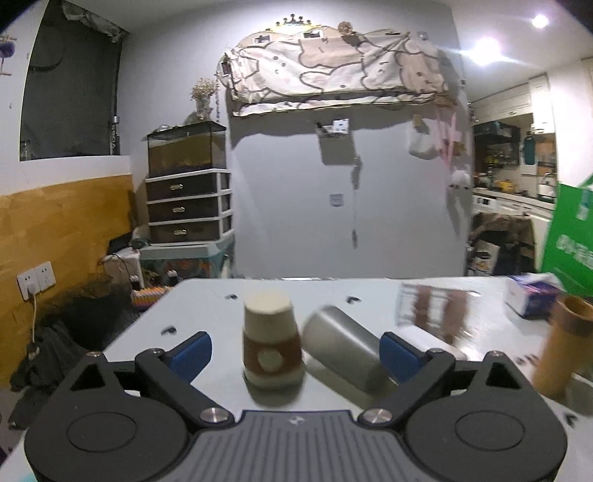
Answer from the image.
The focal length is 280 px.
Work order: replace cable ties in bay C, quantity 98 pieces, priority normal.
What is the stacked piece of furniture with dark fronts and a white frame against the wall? It is a small set of drawers.
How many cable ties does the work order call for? The work order calls for 98 pieces.
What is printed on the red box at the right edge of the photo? That box is green, not red; it has white markings.
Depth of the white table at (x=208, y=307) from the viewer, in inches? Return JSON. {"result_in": 21.1}
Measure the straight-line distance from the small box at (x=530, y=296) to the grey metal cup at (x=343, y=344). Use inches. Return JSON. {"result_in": 16.0}
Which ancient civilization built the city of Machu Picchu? Machu Picchu was built by the Inca.
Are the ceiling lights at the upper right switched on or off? They are switched on and shining brightly.
